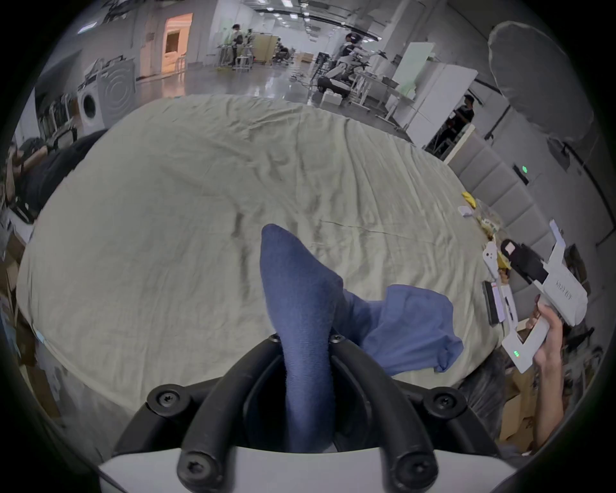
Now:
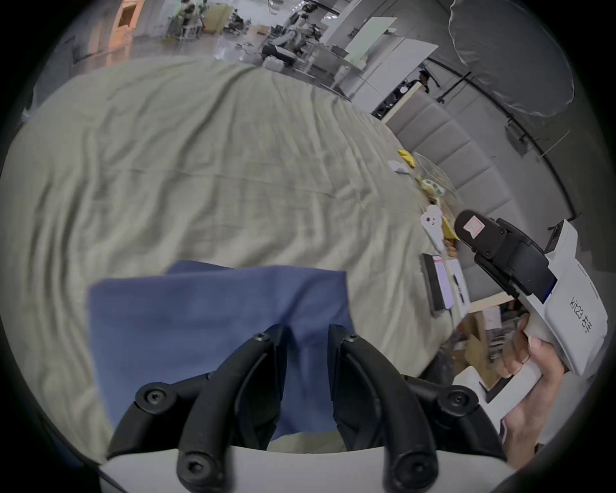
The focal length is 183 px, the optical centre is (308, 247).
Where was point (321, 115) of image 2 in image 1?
[411, 173]
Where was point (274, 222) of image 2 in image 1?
[415, 263]
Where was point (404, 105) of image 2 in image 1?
[462, 147]
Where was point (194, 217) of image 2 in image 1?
[382, 260]
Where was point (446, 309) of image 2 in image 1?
[499, 322]
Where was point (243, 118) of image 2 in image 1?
[375, 184]
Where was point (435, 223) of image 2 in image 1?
[492, 257]
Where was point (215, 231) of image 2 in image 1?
[393, 268]
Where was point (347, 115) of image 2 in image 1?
[423, 166]
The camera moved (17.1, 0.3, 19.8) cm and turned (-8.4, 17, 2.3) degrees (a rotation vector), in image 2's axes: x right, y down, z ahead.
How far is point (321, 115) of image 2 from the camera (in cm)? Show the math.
Match in image 1: (411, 173)
Lens distortion: too large to triangulate
Depth by eye ≈ 48.3 cm
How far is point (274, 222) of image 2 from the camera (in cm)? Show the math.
Match in image 1: (415, 263)
Lens distortion: too large to triangulate
Depth by eye ≈ 23.5 cm
